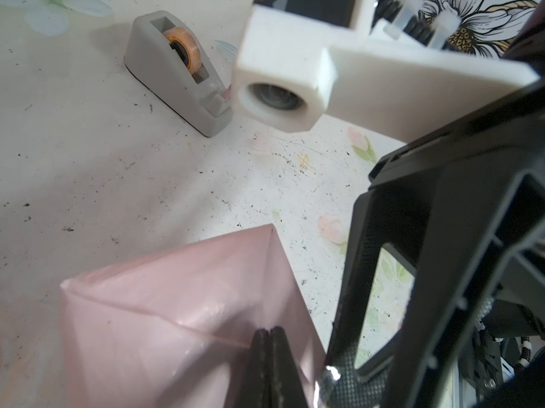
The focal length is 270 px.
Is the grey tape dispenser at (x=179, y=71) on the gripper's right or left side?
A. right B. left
B
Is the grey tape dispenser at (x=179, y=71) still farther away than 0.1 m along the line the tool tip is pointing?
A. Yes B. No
A
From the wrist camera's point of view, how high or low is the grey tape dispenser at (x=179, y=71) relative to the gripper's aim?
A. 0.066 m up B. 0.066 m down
A
